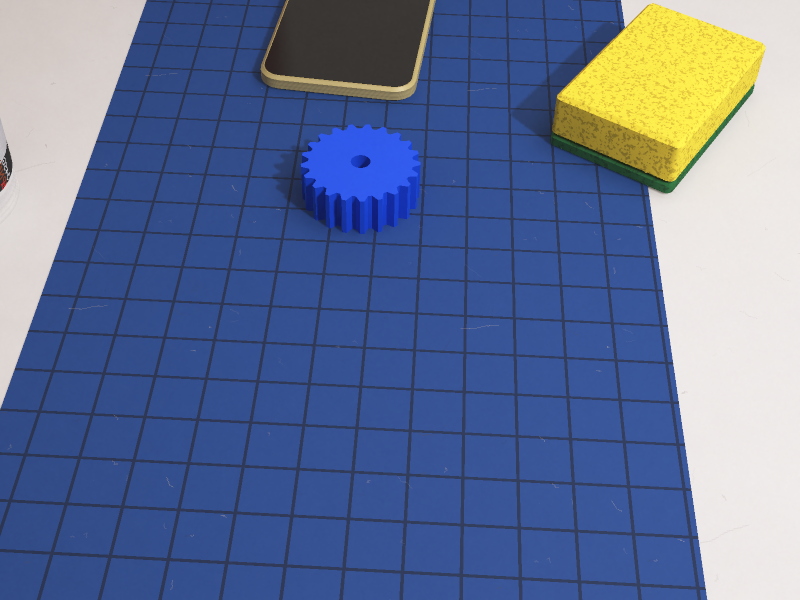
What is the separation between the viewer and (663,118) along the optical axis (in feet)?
1.715

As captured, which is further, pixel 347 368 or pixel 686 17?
pixel 686 17

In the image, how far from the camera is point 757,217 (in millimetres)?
523

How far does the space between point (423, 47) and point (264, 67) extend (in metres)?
0.081

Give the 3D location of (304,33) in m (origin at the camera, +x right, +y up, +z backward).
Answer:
(-0.048, 0.135, -0.599)

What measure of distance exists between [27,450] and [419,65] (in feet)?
0.896

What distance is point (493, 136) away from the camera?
558 mm

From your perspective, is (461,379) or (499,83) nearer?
(461,379)

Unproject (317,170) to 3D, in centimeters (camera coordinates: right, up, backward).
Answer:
(-3.6, 5.6, -50.9)

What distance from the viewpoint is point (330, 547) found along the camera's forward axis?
40.3cm

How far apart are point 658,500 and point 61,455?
0.705 feet

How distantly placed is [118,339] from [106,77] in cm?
17.6

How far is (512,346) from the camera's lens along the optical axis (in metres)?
0.467

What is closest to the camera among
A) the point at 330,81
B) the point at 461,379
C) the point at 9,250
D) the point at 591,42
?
the point at 461,379

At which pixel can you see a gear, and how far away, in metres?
(360, 178), 0.506 metres

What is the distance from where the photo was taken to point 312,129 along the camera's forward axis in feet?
1.833

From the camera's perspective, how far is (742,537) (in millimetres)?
409

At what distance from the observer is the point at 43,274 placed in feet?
1.608
